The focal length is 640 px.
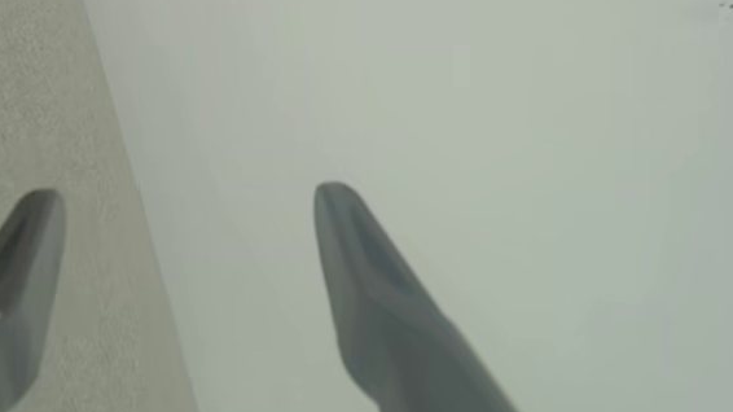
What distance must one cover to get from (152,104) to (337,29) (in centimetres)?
19.9

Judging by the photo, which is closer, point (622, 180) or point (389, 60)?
point (389, 60)

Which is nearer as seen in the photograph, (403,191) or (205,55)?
(205,55)

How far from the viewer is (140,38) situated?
1.900 feet

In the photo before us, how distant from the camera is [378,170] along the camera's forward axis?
2.237ft

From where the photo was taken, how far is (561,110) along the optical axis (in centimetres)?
67.3

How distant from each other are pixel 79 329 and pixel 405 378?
0.255m

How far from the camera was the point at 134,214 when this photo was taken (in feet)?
1.274

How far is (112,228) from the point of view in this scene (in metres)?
0.343

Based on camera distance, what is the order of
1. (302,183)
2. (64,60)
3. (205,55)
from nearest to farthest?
(64,60) < (205,55) < (302,183)

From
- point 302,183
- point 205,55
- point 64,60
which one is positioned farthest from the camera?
point 302,183

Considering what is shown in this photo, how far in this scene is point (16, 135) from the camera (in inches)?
9.67

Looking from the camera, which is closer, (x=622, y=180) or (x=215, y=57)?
(x=215, y=57)

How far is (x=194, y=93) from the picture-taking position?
2.017 ft

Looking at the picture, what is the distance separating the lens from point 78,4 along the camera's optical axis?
33.9 cm

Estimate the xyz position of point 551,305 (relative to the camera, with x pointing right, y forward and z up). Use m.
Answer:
(0.204, 0.798, -0.112)

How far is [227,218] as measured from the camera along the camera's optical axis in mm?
692

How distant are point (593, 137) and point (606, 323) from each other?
0.804 ft

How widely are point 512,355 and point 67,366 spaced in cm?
64.5

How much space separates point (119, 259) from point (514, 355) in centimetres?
59.4

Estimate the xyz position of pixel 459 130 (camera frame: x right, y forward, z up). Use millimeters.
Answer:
(89, 669, 76)

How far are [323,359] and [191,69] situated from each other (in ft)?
1.317

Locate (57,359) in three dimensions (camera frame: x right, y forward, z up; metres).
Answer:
(-0.134, 0.262, -0.069)
